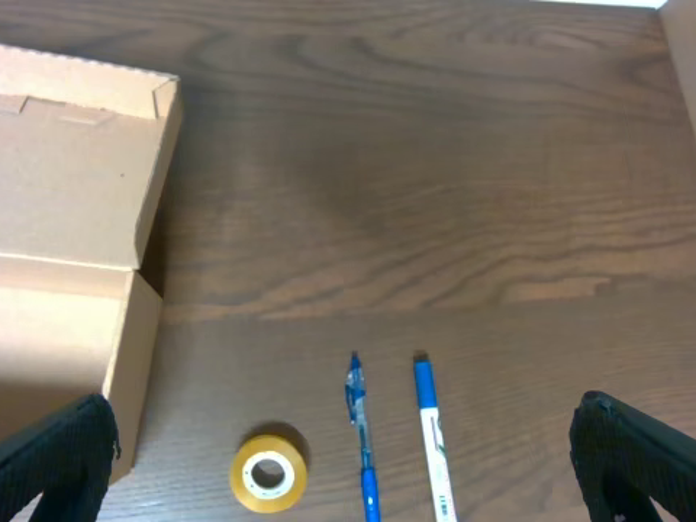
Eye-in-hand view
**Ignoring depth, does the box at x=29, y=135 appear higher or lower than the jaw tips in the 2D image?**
higher

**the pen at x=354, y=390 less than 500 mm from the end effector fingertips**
yep

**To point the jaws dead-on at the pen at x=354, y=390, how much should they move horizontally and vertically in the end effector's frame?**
11 mm right / 191 mm down

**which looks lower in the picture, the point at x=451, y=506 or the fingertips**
the point at x=451, y=506

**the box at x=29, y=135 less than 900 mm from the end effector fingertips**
yep

